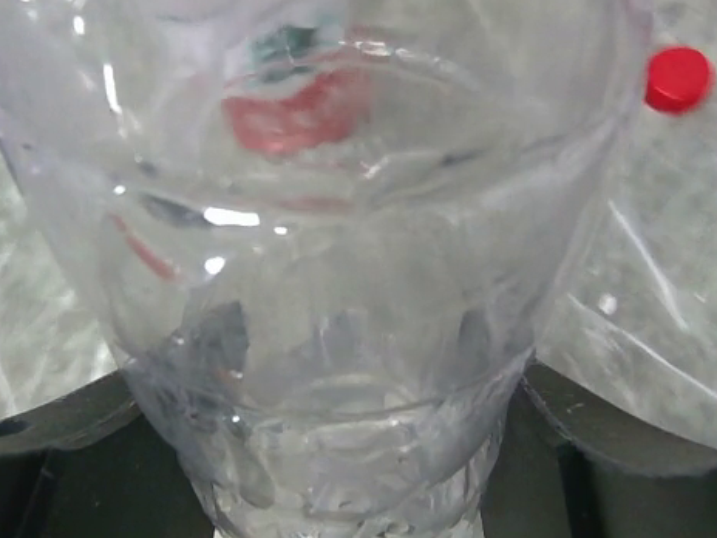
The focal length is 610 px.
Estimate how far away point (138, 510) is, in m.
0.09
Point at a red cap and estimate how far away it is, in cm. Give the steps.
Location: (682, 73)
Endpoints: (678, 114), (683, 46)
Size in the image = sqrt((683 - 678)^2 + (114 - 46)^2) = 68 px
Physical size: about 3.2 cm
Distance = focal length * physical size / size in the image = 610 * 3.2 / 68 = 28.7 cm
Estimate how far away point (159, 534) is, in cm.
9.7
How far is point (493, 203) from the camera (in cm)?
26.5
